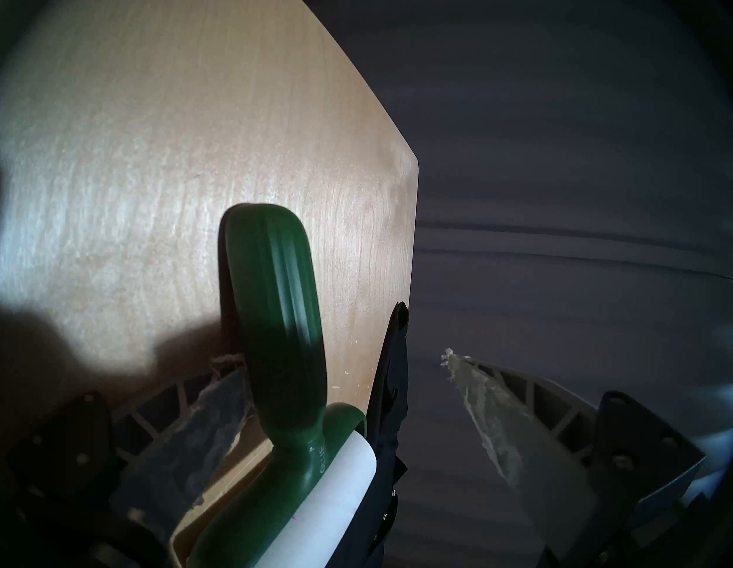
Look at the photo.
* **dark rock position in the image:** No dark rock in view
* **curved green handle (x, y):** column 275, row 301
